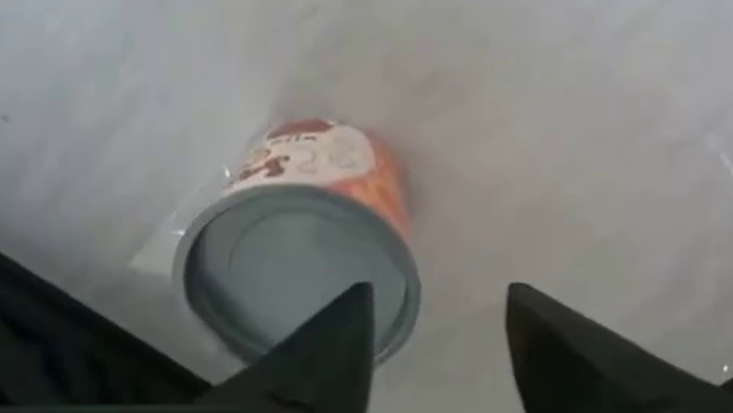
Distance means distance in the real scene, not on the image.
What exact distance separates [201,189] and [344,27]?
2.97 inches

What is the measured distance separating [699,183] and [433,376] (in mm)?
135

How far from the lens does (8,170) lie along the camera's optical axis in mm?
179

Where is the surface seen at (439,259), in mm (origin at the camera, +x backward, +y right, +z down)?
(-194, 29, 21)

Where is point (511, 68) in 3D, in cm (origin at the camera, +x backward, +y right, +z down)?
(-16.1, 4.7, -4.5)

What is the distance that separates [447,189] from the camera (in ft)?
0.59

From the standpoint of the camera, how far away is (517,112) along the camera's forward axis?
16.8 cm

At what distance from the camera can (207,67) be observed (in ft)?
0.53

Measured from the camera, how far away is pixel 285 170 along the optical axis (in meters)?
0.12

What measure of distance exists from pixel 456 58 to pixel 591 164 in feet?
0.21

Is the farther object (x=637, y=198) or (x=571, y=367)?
(x=637, y=198)

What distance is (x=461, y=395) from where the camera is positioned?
0.23 metres

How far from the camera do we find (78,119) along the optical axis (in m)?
0.17

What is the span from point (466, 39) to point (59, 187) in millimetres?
149

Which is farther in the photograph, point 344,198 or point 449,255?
point 449,255

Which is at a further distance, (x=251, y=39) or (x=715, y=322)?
(x=715, y=322)

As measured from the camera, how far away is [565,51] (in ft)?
0.52
